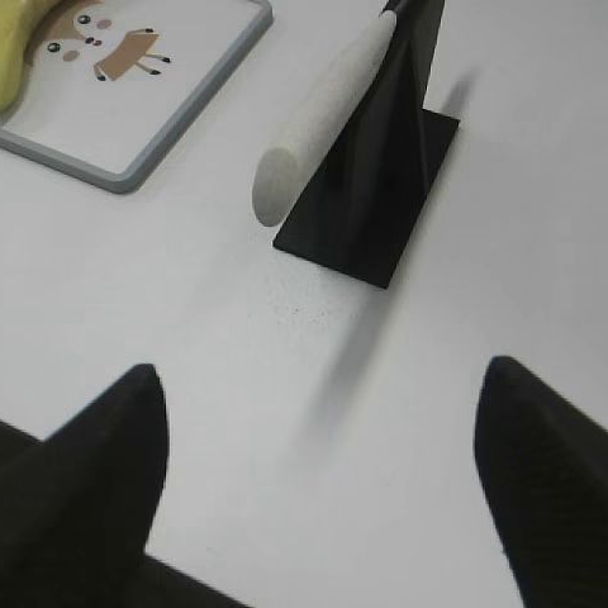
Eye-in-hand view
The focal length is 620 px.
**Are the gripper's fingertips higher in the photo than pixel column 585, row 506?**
Yes.

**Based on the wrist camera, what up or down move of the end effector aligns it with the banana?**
The end-effector-frame vertical offset from the gripper line to the banana comes out to 5.5 centimetres up.

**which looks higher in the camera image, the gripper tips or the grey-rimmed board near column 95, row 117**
The grey-rimmed board near column 95, row 117 is higher in the camera image.

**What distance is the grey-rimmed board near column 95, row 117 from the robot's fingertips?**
The grey-rimmed board near column 95, row 117 sits 38.4 centimetres from the gripper's fingertips.

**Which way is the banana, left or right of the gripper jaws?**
Horizontally, the banana is offset from the gripper to the left.

